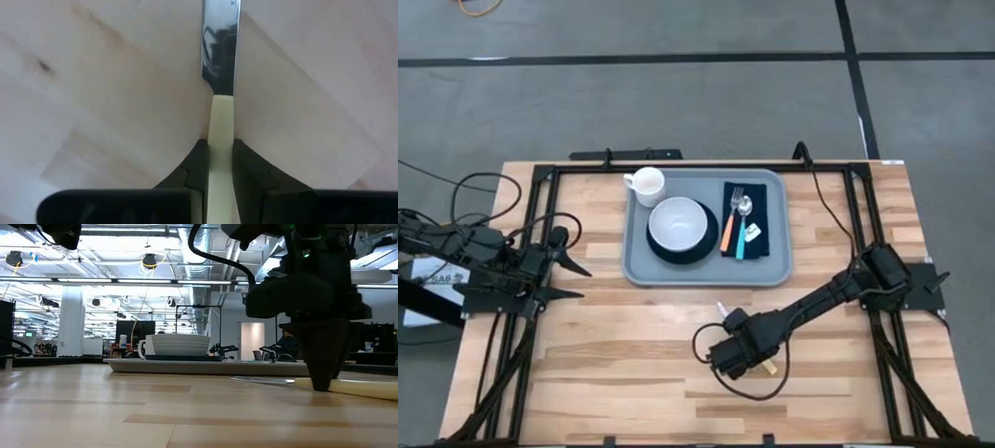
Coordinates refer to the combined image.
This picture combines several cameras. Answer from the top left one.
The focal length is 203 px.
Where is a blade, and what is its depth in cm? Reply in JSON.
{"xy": [219, 43], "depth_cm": 8.3}
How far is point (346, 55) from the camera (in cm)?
9.1
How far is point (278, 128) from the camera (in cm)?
10.0
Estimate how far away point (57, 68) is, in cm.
8.5
